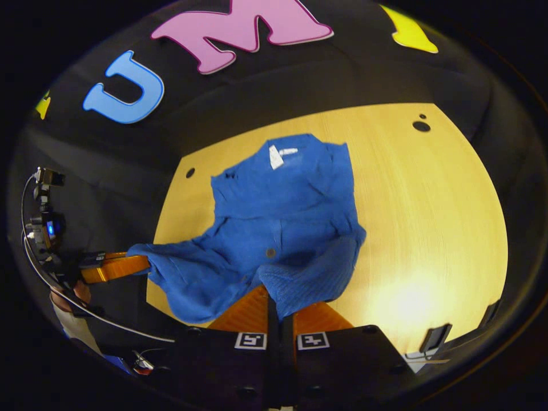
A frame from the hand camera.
viewer distance to the surface at (203, 104): 48 cm
distance camera to the surface at (339, 177): 38 cm
est. distance the surface at (238, 333) to the surface at (370, 168): 44 cm
the surface at (370, 168) depth (from camera): 38 cm
the surface at (266, 170) camera distance: 50 cm
the surface at (238, 333) vs the surface at (237, 314) closest: The surface at (238, 333)
depth to the surface at (411, 264): 26 cm
Euclidean distance the surface at (339, 177) to the surface at (237, 314): 36 cm
